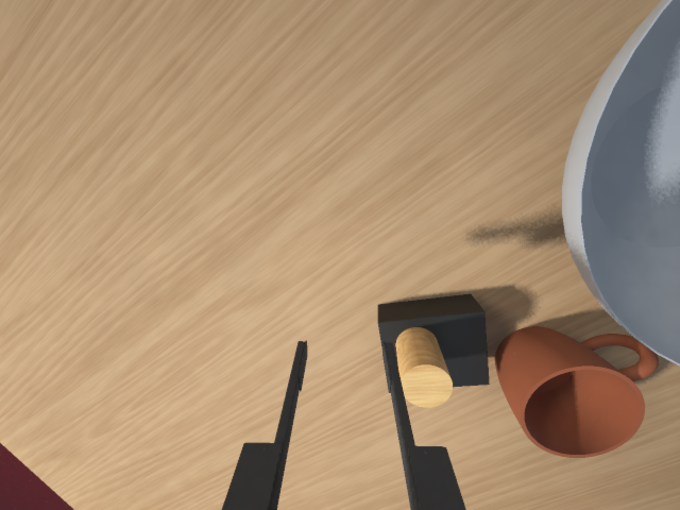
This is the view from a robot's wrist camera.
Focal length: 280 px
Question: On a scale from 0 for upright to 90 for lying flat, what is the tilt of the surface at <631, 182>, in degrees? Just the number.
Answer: 90

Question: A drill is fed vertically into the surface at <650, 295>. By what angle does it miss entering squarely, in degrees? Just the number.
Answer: 49

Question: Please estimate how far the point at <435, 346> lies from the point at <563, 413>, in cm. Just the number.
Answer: 15.1

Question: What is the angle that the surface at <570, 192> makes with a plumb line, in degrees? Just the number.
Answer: 14

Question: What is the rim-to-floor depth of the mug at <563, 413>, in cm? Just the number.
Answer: 6.2

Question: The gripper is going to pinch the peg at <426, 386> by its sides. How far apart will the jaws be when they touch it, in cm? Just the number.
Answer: 3.6

